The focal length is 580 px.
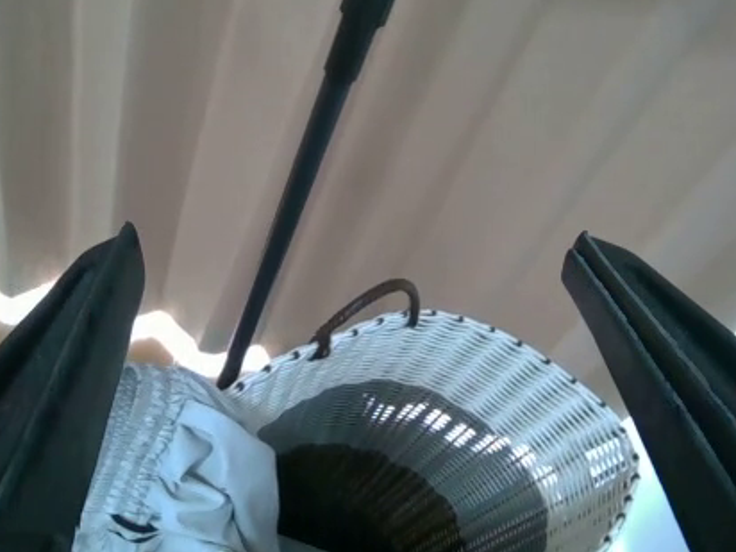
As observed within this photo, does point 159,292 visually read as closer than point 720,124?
No

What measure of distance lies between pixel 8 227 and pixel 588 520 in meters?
0.899

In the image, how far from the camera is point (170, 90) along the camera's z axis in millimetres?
742

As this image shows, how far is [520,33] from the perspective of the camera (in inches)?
28.74

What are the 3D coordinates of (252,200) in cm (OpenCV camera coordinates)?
(-17.7, -11.5, 88.2)

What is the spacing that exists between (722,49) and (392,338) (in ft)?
1.726

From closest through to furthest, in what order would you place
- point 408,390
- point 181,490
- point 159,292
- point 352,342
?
point 181,490 < point 352,342 < point 408,390 < point 159,292

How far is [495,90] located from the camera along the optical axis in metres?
0.780

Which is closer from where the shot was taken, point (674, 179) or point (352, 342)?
point (352, 342)

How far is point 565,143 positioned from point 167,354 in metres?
0.717

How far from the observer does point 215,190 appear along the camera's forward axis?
2.824 feet

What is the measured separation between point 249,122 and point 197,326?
40.2cm

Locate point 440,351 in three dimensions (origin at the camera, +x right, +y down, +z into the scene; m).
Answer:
(0.086, 0.091, 0.716)

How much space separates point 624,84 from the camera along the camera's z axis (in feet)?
2.569

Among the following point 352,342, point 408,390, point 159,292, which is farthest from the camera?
point 159,292

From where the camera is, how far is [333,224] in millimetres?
924

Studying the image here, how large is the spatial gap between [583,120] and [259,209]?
47.8 centimetres

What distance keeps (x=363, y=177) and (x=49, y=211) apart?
488mm

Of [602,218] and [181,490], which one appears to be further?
[602,218]

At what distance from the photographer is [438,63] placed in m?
0.748

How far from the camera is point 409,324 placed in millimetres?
658

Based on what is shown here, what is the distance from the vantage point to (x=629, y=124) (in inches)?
32.34

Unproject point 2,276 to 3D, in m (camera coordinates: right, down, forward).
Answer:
(-0.608, 0.000, 0.914)
